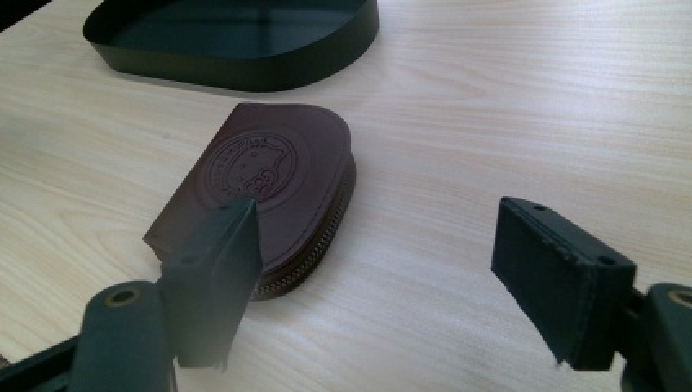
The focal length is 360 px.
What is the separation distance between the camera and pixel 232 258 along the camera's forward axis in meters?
0.079

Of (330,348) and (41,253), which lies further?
(41,253)

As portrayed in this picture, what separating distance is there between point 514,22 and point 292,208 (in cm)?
22.2

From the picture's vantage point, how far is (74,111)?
11.90 inches

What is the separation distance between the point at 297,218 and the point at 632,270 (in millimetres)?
120

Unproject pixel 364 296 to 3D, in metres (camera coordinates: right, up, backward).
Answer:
(0.009, -0.045, -0.159)

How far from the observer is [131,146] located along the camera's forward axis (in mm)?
258

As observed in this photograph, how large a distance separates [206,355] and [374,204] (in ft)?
0.417

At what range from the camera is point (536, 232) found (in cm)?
7.9

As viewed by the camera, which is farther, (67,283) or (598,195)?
(67,283)

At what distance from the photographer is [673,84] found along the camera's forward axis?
0.646 feet

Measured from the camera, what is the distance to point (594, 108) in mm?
197

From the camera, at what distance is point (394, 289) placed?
158 millimetres

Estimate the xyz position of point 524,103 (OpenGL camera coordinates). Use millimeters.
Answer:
(107, 55, -209)

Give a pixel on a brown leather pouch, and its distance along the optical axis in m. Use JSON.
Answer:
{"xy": [270, 188], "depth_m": 0.172}

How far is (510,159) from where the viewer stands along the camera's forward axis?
18.8 centimetres

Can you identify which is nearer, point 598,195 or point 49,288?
point 598,195

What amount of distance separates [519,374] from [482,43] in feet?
0.708
